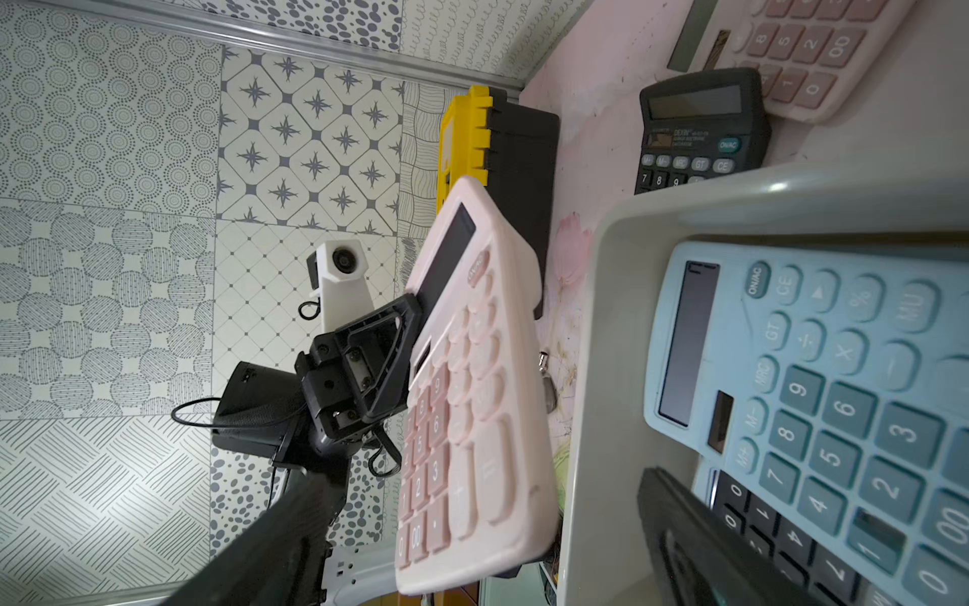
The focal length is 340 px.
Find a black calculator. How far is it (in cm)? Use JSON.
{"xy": [704, 116], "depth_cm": 27.6}
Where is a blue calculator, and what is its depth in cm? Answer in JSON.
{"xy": [809, 362], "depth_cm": 15.6}
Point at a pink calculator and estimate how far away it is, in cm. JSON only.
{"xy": [479, 506], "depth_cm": 9.7}
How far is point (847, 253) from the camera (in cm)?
14.5
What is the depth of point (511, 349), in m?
0.105
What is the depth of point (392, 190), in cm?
73.4
